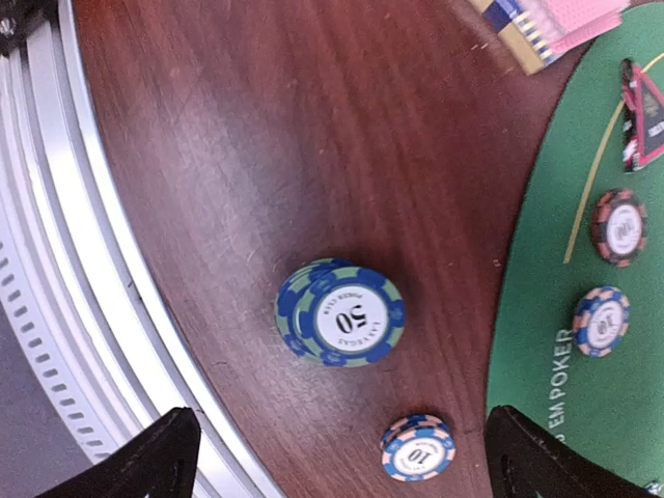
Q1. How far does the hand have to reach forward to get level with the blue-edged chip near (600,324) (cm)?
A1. 6.1 cm from the fingertips.

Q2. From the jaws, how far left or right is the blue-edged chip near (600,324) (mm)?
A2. 143 mm right, roughly.

